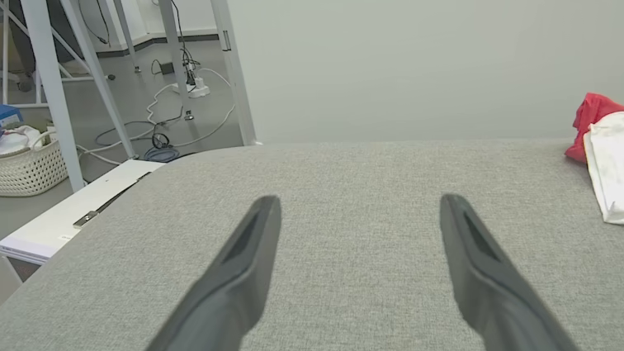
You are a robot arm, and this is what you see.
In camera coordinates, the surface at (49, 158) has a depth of 1.263m.
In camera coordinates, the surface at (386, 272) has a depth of 0.281m.
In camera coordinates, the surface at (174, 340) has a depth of 0.067m.
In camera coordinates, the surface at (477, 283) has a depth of 0.076m.
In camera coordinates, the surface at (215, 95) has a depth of 1.985m.
